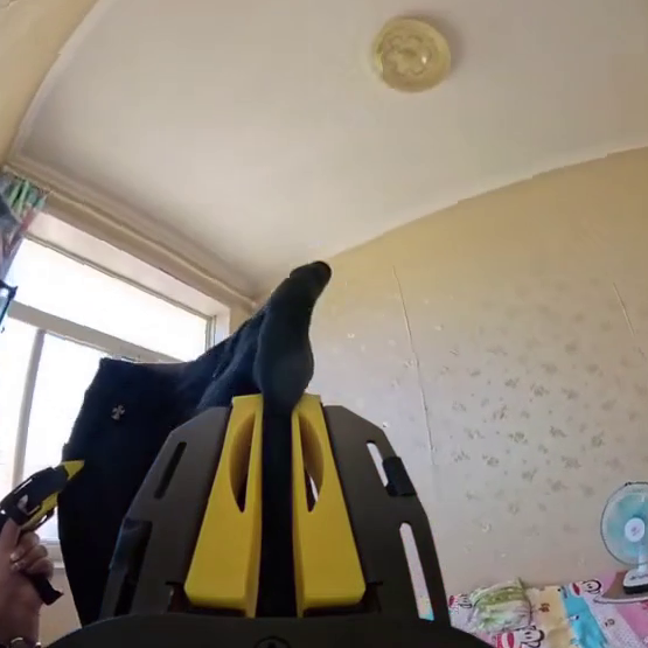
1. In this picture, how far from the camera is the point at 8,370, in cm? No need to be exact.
The camera is 114 cm from the point at 8,370.
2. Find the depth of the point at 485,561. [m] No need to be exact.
1.28 m or so.
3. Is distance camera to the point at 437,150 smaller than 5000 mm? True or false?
True.
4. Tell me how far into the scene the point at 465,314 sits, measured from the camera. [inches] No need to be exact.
About 78 in from the camera.
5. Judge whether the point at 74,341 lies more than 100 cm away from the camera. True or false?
True.
